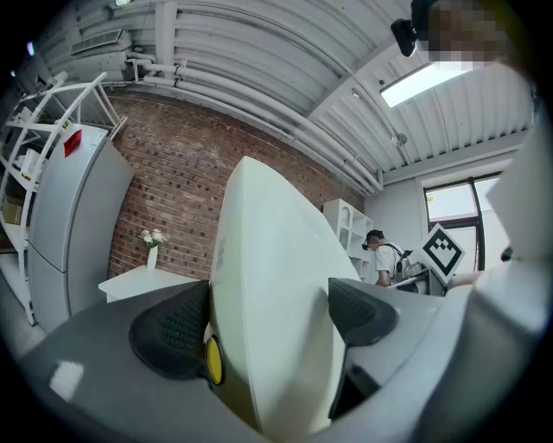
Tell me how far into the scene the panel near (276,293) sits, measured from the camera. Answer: 7.4 centimeters
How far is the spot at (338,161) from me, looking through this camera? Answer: 168.8 centimeters
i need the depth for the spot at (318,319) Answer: 7.9 centimeters
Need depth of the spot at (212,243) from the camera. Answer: 110.4 centimeters
